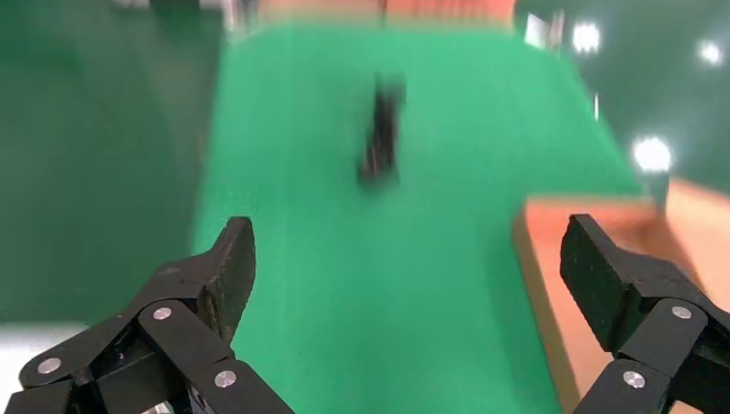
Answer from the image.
Input: What's the distance to the spot at (342, 70) from the camera position?
Output: roughly 71.7 centimetres
Input: Checking: how far is the spot at (699, 112) from my camera right now?
Output: roughly 72.8 centimetres
Input: Where along the depth axis is the spot at (271, 26), counting from the camera?
Output: roughly 77.3 centimetres
